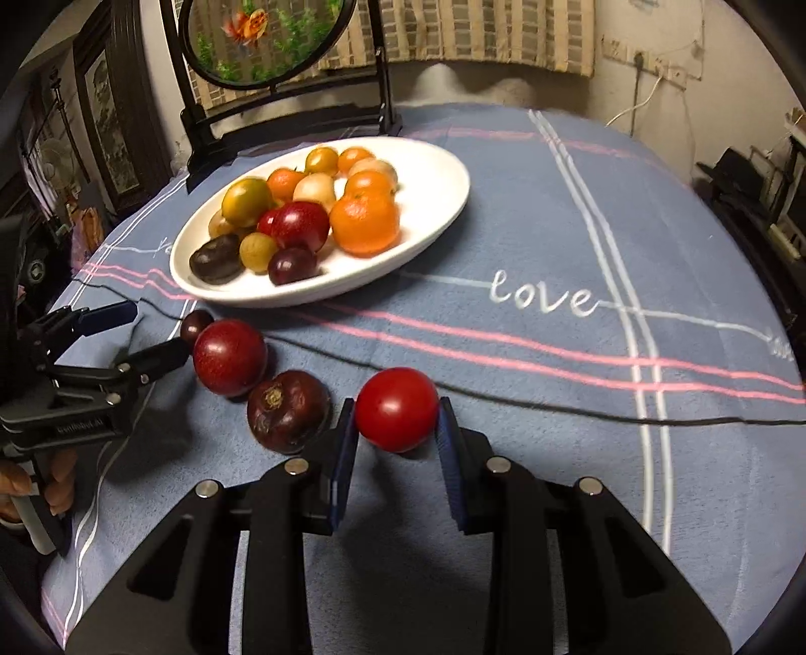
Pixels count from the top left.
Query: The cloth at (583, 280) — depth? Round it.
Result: roughly 17 cm
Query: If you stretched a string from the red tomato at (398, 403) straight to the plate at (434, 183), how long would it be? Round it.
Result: roughly 20 cm
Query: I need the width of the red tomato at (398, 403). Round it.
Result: roughly 3 cm
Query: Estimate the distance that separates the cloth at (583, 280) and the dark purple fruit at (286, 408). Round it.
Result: roughly 18 cm
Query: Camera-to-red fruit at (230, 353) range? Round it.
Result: roughly 13 cm
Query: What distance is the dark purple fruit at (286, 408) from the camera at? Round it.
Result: roughly 12 cm
